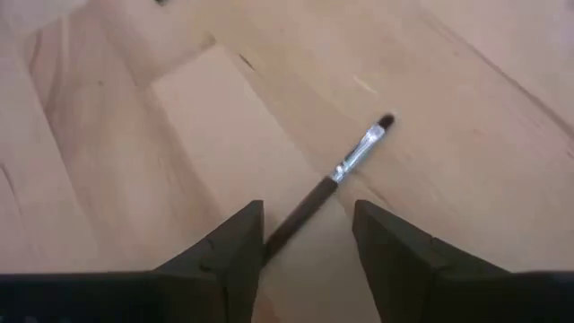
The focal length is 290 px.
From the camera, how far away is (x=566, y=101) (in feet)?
0.370

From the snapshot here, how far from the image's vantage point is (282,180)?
4.55 inches

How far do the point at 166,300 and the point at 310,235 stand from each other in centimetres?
7.7

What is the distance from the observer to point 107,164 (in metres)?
0.128

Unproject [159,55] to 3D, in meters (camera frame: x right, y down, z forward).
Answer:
(-0.063, -0.054, 0.145)

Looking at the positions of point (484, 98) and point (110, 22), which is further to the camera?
point (110, 22)

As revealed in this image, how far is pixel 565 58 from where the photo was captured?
0.390 feet

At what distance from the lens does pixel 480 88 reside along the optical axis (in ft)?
0.390

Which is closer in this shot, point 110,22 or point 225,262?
point 225,262

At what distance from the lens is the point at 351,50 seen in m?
0.132

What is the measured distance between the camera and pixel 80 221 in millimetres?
120

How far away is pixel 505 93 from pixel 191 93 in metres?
0.134

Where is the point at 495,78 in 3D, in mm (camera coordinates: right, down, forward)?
(88, -35, 119)

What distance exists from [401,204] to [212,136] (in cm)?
8.1

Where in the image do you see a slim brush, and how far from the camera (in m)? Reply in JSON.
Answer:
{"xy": [345, 170], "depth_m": 0.114}

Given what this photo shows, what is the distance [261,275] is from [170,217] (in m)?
0.043

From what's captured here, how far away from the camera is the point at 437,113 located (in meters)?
0.117

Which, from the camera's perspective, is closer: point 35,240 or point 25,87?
point 35,240
